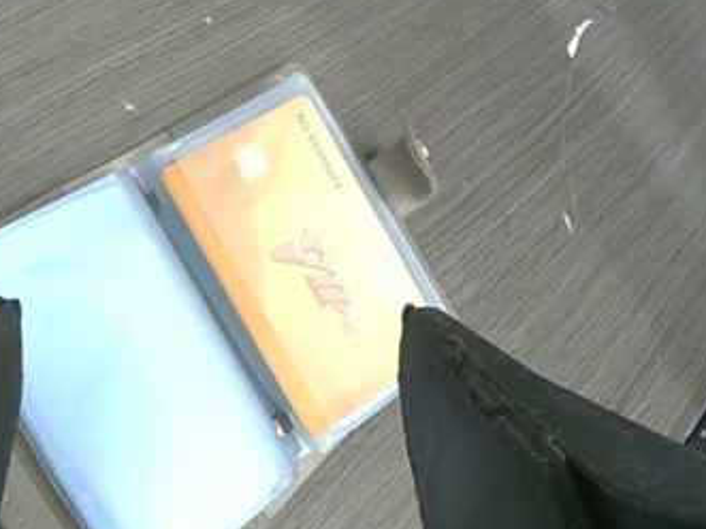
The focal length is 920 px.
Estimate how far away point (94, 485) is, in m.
0.214
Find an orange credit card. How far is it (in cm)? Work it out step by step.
Position in the image: (265, 190)
Opposite edges: (232, 131), (381, 394)
Apparent span = sqrt((381 - 232)^2 + (394 - 131)^2) = 302 px
True span: about 8.6 cm
Distance = focal length * true span / apparent span = 920 * 8.6 / 302 = 26.2 cm
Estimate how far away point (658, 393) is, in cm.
35.2
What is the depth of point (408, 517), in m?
0.276
